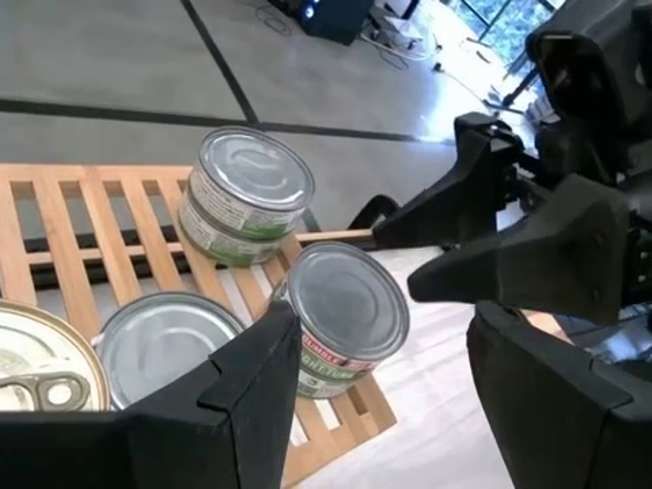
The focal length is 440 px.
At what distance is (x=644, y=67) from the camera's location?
0.15 meters

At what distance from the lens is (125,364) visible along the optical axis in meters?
0.23

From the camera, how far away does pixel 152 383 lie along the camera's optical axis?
236mm

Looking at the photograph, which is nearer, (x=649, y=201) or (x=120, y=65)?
(x=649, y=201)

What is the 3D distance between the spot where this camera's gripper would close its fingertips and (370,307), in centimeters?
17.6

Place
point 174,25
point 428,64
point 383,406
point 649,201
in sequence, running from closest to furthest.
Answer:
point 649,201, point 383,406, point 174,25, point 428,64

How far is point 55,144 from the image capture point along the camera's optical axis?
1.65m

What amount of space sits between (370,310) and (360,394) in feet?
0.28

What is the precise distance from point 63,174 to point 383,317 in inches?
9.82

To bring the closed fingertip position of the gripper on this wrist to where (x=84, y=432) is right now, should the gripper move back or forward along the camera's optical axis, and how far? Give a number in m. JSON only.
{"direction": "back", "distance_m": 0.073}

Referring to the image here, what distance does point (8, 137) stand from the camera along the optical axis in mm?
1582

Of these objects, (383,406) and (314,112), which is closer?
(383,406)

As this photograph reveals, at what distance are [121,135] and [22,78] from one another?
1.418ft

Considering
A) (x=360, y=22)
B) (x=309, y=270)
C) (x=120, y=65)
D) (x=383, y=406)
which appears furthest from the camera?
(x=360, y=22)

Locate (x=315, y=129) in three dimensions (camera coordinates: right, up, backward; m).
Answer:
(-0.056, 0.661, -2.550)

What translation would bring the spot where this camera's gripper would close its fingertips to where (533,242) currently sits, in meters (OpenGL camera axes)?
(0.060, 0.021, -0.045)

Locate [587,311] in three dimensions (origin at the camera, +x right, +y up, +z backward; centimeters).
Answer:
(9.8, -2.5, -15.9)

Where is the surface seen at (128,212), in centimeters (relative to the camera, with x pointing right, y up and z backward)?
(-15.0, 2.4, -33.9)

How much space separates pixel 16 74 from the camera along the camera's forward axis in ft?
5.89

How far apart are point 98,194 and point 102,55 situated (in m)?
2.18

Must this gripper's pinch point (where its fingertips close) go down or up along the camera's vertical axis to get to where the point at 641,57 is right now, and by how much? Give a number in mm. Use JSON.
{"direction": "up", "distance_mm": 87}

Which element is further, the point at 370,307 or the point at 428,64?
the point at 428,64

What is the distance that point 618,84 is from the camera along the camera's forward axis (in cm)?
15.3

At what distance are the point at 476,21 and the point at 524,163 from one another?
15.726 feet

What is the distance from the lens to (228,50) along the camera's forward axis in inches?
106.29

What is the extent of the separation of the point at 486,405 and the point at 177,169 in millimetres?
337

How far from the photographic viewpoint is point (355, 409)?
1.067 ft
